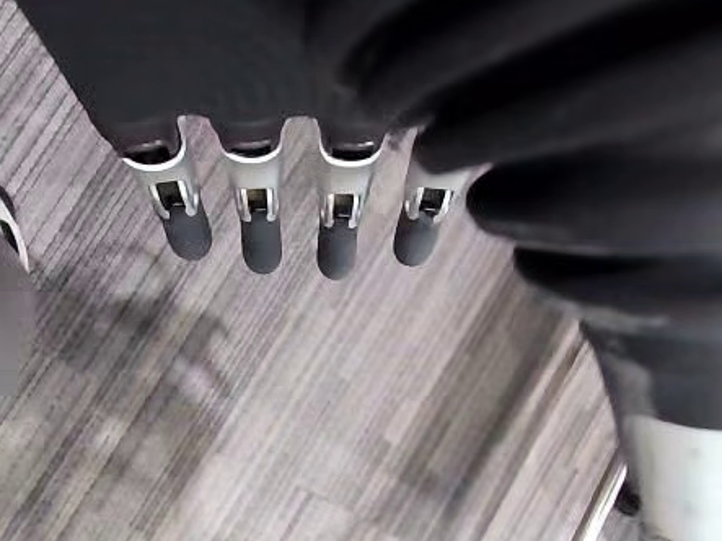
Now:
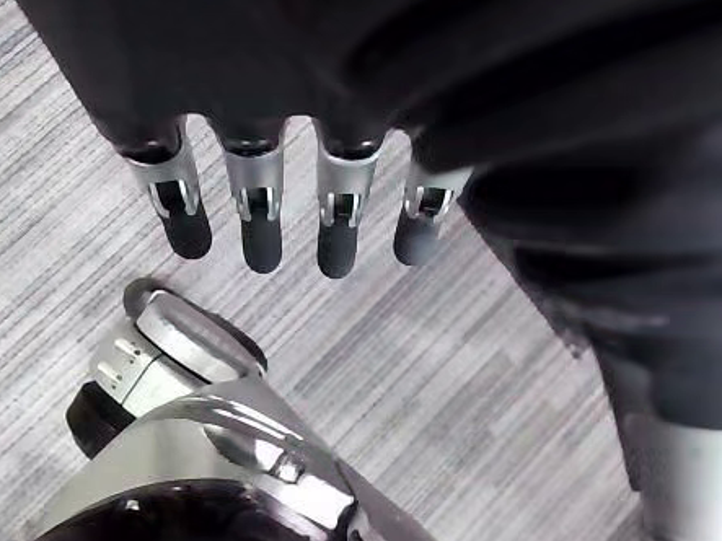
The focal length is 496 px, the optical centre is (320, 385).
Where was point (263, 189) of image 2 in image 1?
on the gripper
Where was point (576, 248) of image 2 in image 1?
on the gripper
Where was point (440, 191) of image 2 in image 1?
on the gripper
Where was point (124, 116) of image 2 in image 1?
on the gripper
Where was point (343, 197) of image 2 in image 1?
on the gripper
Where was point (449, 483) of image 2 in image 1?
[279, 312]
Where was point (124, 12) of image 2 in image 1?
on the gripper
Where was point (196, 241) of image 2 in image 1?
on the gripper
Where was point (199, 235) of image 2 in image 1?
on the gripper
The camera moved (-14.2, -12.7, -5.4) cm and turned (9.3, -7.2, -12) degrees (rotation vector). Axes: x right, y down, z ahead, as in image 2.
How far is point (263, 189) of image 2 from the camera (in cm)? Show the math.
Same point in image 1: it moves with the camera, so can't triangulate
Depth ~ 14.5 cm
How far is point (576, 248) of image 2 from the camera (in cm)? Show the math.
Same point in image 1: it moves with the camera, so can't triangulate
Depth ~ 6.9 cm
